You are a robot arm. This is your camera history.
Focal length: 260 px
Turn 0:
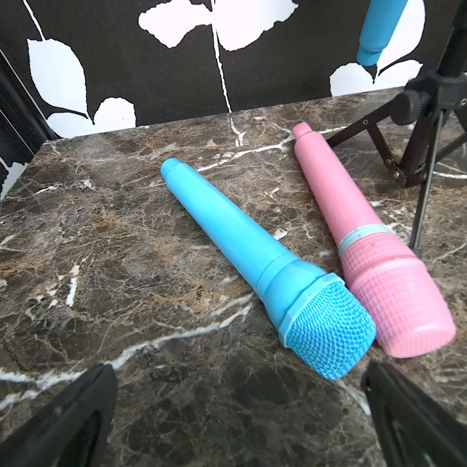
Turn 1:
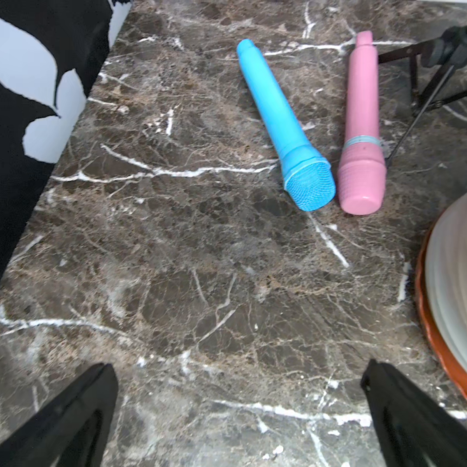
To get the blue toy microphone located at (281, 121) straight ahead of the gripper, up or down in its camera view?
up

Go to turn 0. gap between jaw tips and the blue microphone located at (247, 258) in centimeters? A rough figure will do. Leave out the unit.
9

